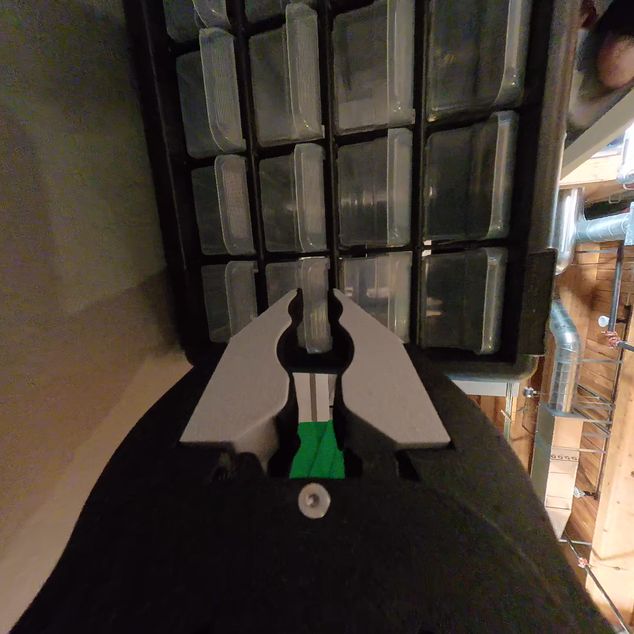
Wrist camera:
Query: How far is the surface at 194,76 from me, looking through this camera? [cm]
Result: 15.2 cm
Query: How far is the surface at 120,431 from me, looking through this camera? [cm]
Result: 14.3 cm
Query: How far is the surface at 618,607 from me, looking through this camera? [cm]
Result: 286.1 cm
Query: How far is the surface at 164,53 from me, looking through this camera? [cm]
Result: 14.8 cm
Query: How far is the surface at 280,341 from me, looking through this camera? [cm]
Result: 9.5 cm
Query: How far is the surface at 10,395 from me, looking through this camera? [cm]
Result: 10.0 cm
